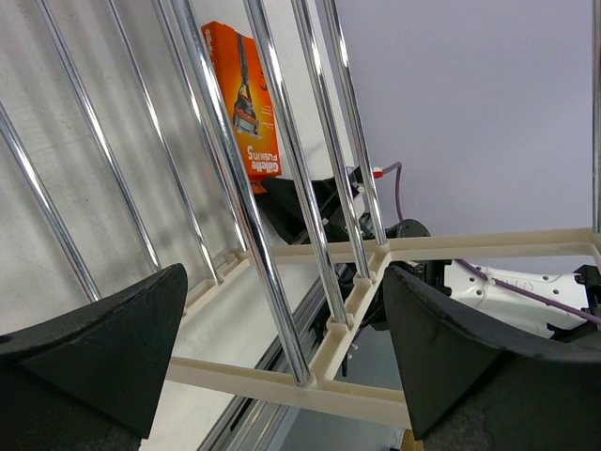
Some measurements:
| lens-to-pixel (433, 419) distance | 9.5 cm |
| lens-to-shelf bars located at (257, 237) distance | 15.6 cm |
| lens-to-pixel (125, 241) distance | 32.3 cm |
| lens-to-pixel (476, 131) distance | 75.1 cm |
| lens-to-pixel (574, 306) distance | 45.1 cm |
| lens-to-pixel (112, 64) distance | 32.5 cm |
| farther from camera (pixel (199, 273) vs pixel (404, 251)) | pixel (199, 273) |
